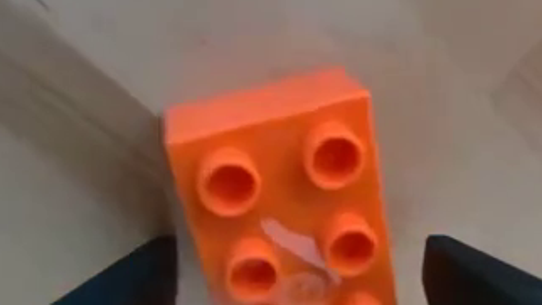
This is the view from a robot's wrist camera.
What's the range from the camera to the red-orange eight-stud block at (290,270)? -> 90 mm
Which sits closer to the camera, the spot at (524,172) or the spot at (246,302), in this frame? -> the spot at (246,302)
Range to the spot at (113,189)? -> 102 mm
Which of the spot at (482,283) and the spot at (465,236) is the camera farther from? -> the spot at (465,236)
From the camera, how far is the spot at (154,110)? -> 99 mm
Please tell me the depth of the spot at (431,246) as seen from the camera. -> 103 mm
